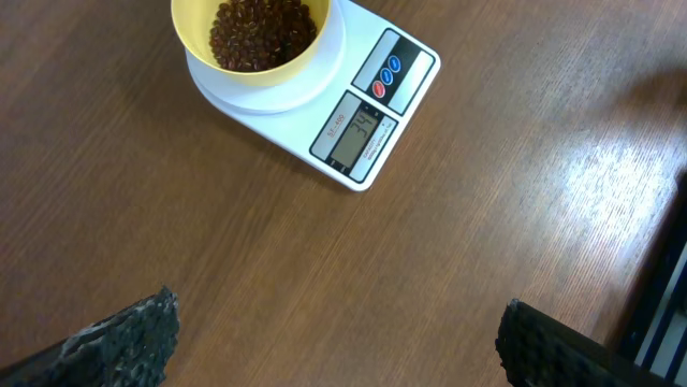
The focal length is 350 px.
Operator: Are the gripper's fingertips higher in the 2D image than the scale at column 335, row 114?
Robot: no
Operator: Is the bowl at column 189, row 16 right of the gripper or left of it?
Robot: left
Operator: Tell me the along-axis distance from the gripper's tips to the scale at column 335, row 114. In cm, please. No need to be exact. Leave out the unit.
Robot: 24
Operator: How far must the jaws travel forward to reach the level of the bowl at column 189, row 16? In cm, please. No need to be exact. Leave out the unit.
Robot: 23
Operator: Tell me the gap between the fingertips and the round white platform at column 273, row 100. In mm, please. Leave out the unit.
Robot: 241
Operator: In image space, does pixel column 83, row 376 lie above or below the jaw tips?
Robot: below
